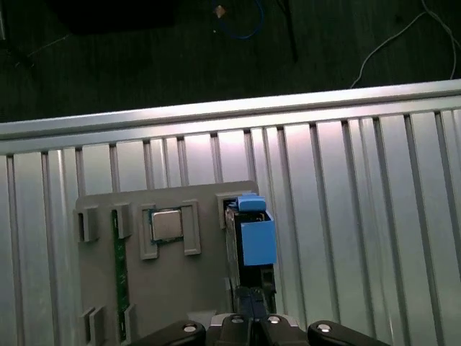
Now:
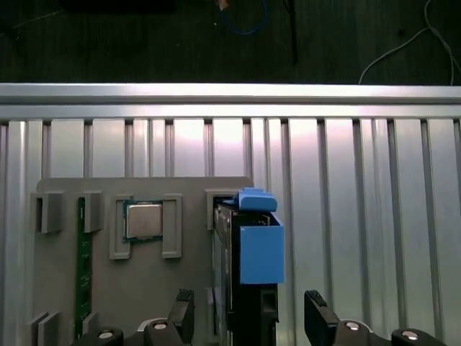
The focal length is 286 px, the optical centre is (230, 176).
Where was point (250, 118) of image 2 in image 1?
[249, 128]
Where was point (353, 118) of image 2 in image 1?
[341, 120]
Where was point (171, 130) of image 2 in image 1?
[182, 145]
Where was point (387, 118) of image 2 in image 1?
[373, 117]
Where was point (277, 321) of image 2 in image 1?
[275, 292]
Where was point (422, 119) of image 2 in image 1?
[405, 114]
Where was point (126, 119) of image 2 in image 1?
[143, 139]
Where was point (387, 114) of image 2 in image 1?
[372, 113]
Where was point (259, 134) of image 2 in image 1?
[259, 141]
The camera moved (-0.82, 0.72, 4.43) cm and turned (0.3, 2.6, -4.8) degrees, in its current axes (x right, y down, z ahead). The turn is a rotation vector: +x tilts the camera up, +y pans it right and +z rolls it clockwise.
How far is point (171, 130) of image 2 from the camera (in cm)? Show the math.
Same point in image 1: (182, 145)
Lens distortion: small
Corrected for the turn = (182, 145) rotated by (-0.3, -2.6, 4.8) degrees = (171, 142)
Disparity in y = 142 - 130 = 12 px
Pixels from centre = 142 - 176 = -34 px
Depth = (focal length * move down - pixels from centre * move ahead) / disparity = (286 * 0.72 - (-34) * 4.43) / 12 = (205.92 - (-150.62)) / 12 = 356.54 / 12 = 29.7 cm
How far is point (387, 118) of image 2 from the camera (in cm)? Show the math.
Same point in image 1: (373, 117)
Lens distortion: small
Corrected for the turn = (373, 117) rotated by (-0.3, -2.6, 4.8) degrees = (361, 131)
Disparity in x = 361 - 387 = -26 px
Pixels from centre = 361 - 230 = 131 px
Depth = (focal length * move right - pixels from centre * move ahead) / disparity = (286 * (-0.82) - 131 * 4.43) / (-26) = (-234.52 - 580.33) / (-26) = -814.85 / (-26) = 31.3 cm
